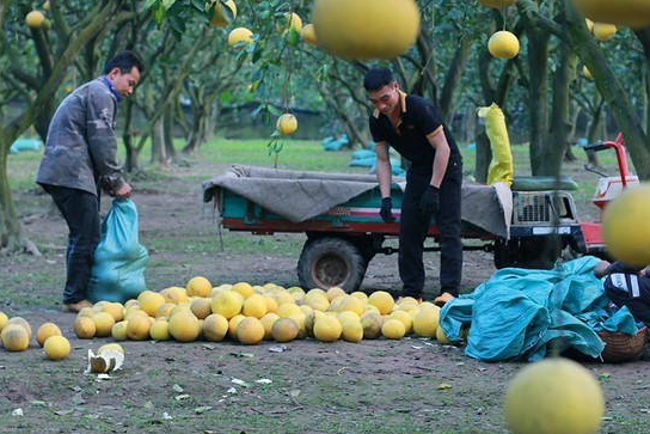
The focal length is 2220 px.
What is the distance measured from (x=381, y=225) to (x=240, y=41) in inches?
276

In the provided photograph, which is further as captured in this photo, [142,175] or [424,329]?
[142,175]

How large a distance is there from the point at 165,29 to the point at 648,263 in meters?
37.0

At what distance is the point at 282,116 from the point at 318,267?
18.1 feet

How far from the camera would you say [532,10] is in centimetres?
1480

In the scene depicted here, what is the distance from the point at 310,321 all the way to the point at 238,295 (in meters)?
0.51

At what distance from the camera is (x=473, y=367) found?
43.7ft

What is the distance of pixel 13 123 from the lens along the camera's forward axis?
23.8 meters

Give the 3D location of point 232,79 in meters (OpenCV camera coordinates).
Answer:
(-2.92, -4.34, 69.94)

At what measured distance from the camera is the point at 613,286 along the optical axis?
13.1 metres

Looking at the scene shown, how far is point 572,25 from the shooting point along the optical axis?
45.9 ft

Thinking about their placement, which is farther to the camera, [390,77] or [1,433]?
[390,77]

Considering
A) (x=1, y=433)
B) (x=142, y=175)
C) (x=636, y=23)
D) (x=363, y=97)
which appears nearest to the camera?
(x=636, y=23)

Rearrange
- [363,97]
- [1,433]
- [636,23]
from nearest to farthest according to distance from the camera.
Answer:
1. [636,23]
2. [1,433]
3. [363,97]

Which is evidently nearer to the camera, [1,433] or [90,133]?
[1,433]

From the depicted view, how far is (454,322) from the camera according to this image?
1432 cm

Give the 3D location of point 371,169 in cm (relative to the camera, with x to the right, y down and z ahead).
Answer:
(118, -122, 5672)

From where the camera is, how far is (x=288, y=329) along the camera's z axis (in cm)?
1417

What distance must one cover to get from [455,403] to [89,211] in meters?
5.82

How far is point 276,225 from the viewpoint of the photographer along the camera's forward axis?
61.5 feet

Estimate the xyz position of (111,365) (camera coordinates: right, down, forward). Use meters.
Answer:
(-1.18, 0.82, 12.27)

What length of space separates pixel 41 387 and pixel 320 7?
347 inches

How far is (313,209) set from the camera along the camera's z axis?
18.2 m
